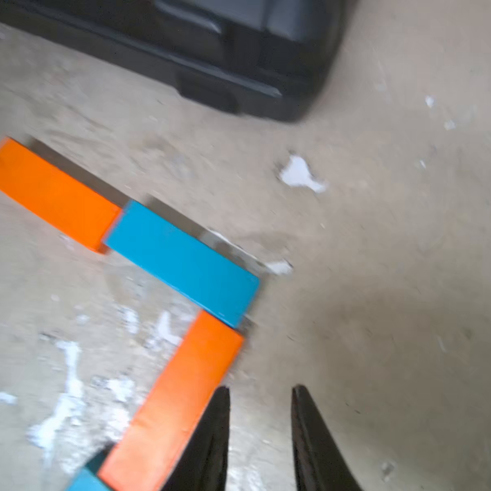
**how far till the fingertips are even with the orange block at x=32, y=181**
0.102m

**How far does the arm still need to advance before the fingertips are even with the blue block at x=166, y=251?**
0.078m

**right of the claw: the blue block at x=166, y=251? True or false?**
false

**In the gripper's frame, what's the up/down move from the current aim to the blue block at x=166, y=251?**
up 0.014m

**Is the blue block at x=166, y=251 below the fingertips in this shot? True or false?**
false

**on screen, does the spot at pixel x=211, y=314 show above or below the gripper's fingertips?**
above

